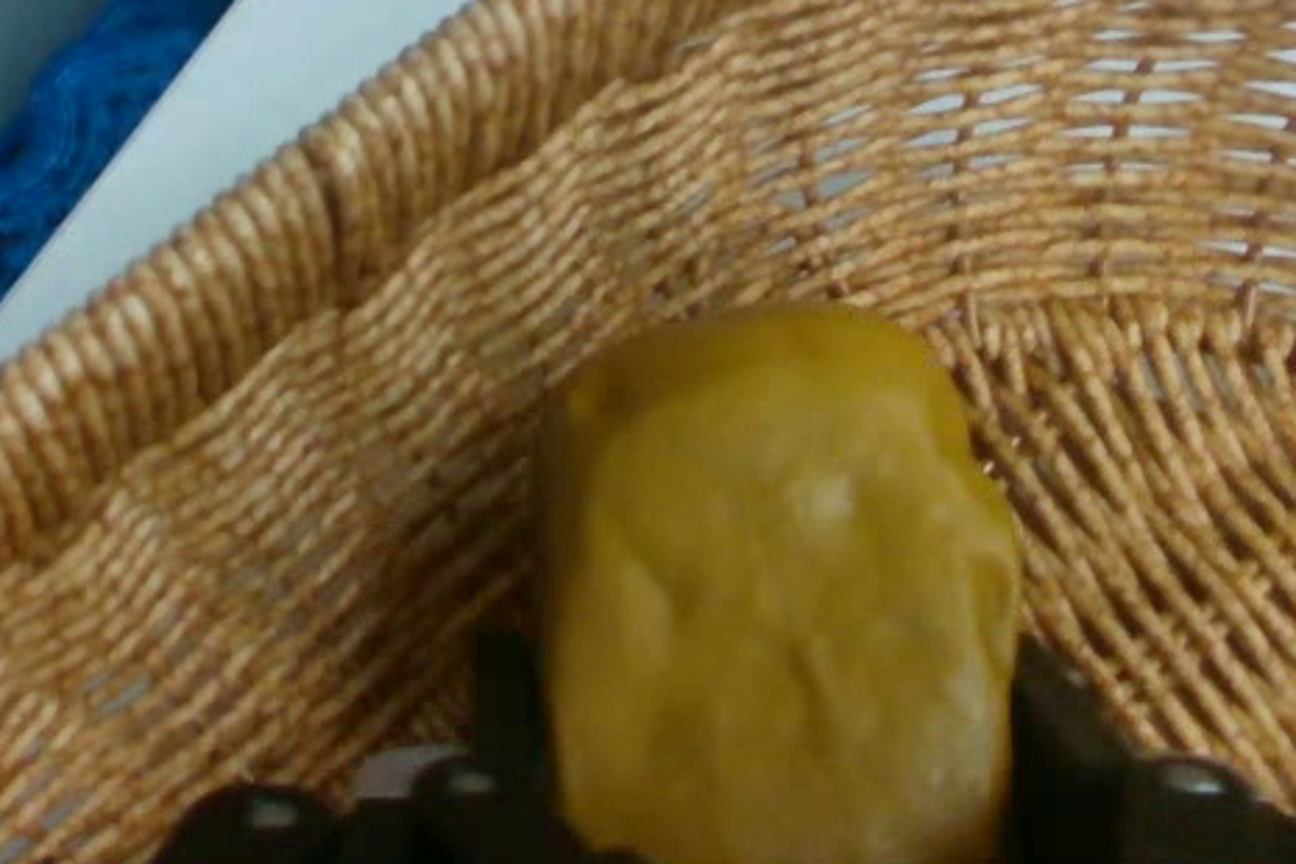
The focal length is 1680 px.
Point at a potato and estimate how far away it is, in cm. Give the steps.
Position in the image: (784, 622)
Edges: (545, 648), (1019, 638)
Apparent span = √((1019 − 545)² + (648 − 638)²) = 474 px
Actual span ≈ 4.3 cm
Depth = focal length × actual span ÷ apparent span = 1680 × 4.3 ÷ 474 = 15.2 cm
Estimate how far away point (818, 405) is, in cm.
15.8
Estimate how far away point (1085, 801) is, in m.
0.143
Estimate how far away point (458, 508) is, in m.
0.211
